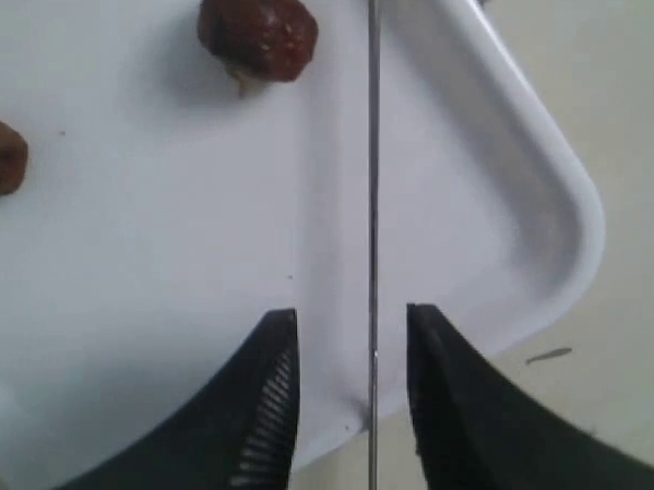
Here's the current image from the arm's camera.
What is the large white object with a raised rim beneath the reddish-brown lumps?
A tray

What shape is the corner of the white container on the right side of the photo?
Rounded

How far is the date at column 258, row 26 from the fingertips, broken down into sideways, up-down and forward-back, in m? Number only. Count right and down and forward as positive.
(-0.019, -0.067, 0.017)

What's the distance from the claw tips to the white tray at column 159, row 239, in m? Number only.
0.065

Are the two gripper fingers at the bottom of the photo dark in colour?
Yes, they are black

